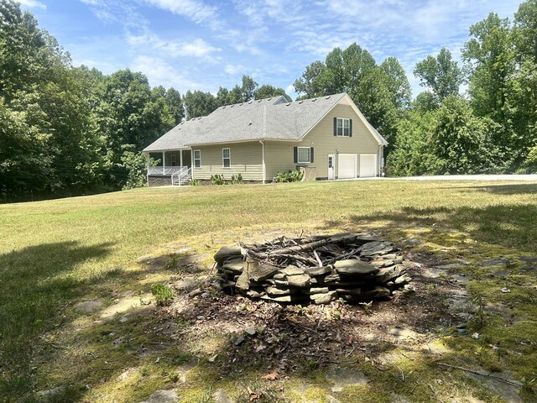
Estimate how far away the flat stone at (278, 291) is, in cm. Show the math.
Edges: (265, 289), (295, 292)
Actual span ≈ 23.2 cm
Apparent span = √((295 − 265)² + (292 − 289)²) = 30 px
Focal length ≈ 360 px
Distance from the camera = focal length × actual span ÷ apparent span = 360 × 23.2 ÷ 30 = 278.4 cm
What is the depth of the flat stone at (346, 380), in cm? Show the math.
Edges: (330, 388), (366, 377)
Actual span ≈ 19.8 cm
Apparent span = √((366 − 330)² + (388 − 377)²) = 38 px
Distance from the camera = focal length × actual span ÷ apparent span = 360 × 19.8 ÷ 38 = 187.6 cm
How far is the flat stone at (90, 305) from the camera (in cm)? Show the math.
Edges: (75, 308), (103, 304)
Actual span ≈ 25.0 cm
Apparent span = √((103 − 75)² + (308 − 304)²) = 28 px
Distance from the camera = focal length × actual span ÷ apparent span = 360 × 25.0 ÷ 28 = 321.4 cm
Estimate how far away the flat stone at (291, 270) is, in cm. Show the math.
Edges: (279, 271), (302, 269)
Actual span ≈ 18.1 cm
Apparent span = √((302 − 279)² + (271 − 269)²) = 23 px
Distance from the camera = focal length × actual span ÷ apparent span = 360 × 18.1 ÷ 23 = 283.3 cm
